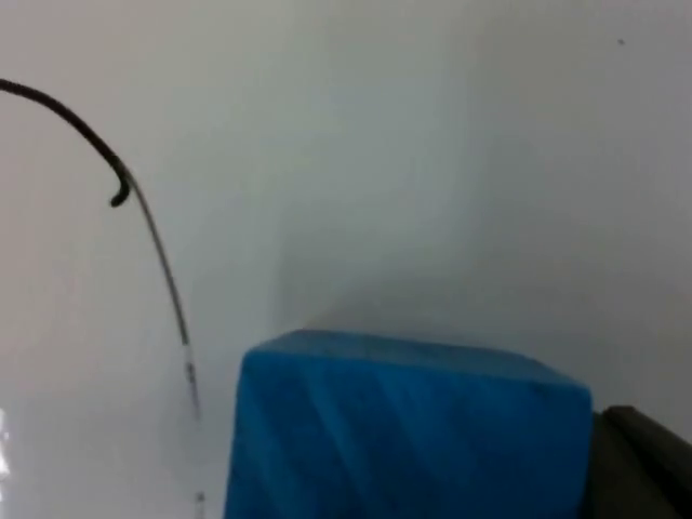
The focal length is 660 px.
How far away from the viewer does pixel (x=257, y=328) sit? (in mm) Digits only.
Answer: 148
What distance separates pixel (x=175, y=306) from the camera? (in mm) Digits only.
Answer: 149
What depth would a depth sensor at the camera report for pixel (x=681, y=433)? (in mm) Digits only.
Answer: 139
